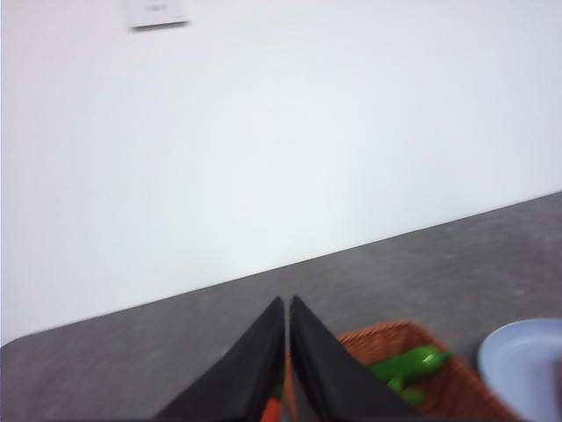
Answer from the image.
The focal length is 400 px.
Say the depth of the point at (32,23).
Approx. 0.572 metres

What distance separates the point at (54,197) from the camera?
Approx. 0.650 metres

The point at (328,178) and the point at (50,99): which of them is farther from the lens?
The point at (328,178)

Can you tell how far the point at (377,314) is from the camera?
Approx. 0.643 metres

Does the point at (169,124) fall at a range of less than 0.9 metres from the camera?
Yes

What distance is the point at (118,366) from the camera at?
Approx. 0.608 metres

